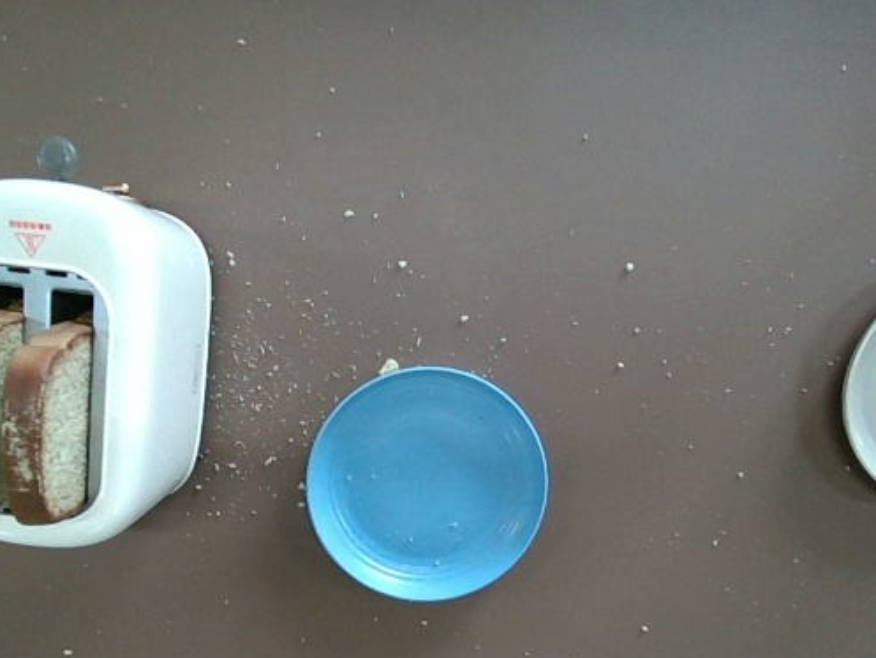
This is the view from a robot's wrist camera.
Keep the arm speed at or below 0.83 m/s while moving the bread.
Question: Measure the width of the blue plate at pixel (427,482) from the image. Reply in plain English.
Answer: roughly 196 millimetres

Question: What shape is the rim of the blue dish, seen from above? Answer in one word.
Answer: Round

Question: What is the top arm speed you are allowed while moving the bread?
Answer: 0.83 m/s

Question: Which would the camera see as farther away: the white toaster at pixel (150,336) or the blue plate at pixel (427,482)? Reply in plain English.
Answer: That's the blue plate.

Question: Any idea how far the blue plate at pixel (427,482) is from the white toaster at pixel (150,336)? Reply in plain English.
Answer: I get 261 millimetres.

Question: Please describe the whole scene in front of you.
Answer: A white toaster holding slices of bread sits at the left of a brown surface, with a blue dish near the lower middle. Part of a pale, rounded object shows at the right edge. Crumbs are scattered over the surface, most thickly between the toaster and the blue dish.

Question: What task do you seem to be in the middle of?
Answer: Making toast

